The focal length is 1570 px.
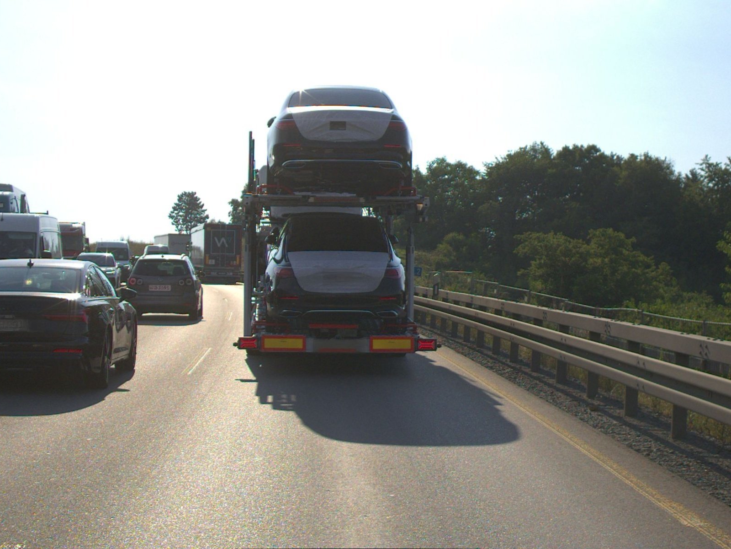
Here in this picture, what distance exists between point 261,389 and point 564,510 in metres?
8.90

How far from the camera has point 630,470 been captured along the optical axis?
11.4 m

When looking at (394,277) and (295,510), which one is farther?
(394,277)

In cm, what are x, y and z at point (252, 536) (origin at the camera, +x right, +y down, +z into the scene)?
(-61, 140, 842)

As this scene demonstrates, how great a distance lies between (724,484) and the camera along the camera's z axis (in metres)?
10.8

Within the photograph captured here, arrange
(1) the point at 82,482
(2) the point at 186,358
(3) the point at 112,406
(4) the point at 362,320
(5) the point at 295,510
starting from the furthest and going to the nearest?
(2) the point at 186,358 > (4) the point at 362,320 > (3) the point at 112,406 > (1) the point at 82,482 > (5) the point at 295,510

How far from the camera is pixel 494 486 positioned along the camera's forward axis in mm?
10522

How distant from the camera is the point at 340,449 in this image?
12.4 meters

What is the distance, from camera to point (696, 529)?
29.3 ft

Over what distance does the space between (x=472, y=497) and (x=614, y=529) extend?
134cm

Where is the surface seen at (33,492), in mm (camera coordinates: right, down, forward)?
(-2124, 1380, 9981)

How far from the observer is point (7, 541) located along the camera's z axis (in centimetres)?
830

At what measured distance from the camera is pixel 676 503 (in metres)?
9.87

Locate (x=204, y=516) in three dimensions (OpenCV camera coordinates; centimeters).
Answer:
(-94, 141, 918)

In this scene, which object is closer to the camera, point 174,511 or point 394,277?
point 174,511

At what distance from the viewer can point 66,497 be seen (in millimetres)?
9803

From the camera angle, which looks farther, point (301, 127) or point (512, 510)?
point (301, 127)

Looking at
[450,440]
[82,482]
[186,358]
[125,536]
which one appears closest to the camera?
[125,536]

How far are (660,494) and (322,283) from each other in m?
9.42

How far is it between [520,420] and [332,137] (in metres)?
5.64

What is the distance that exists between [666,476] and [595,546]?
2.75 metres

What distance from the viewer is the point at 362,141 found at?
1924 centimetres

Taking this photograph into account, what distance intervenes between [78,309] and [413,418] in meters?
3.71
